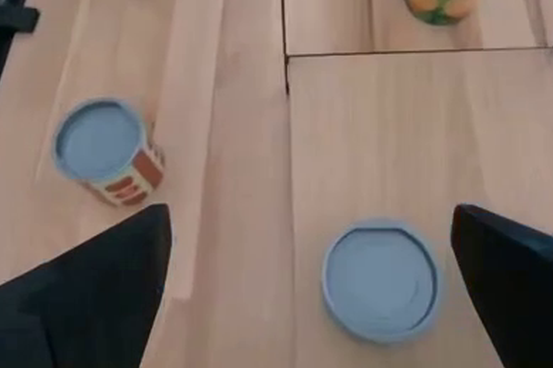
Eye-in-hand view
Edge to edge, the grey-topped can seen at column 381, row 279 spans 6 centimetres.
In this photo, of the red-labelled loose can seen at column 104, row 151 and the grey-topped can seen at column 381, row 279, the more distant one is the red-labelled loose can.
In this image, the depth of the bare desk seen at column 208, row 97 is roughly 39 centimetres.
